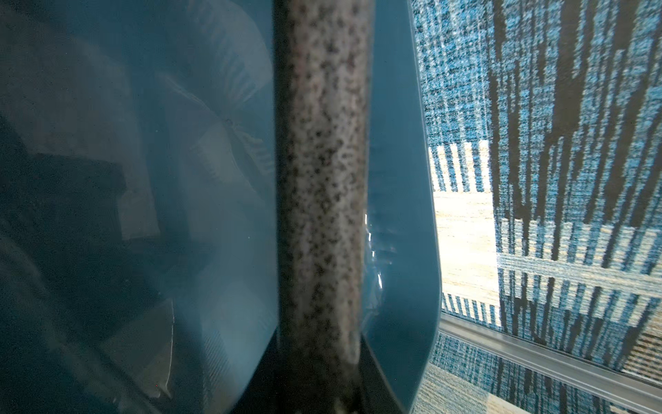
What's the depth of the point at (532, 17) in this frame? 0.169 meters
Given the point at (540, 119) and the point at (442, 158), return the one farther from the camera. the point at (442, 158)
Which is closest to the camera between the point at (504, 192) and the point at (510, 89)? the point at (510, 89)
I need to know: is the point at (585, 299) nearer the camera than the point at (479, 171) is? no
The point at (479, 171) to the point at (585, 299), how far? 0.236 meters
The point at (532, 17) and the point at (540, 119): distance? 0.080 meters
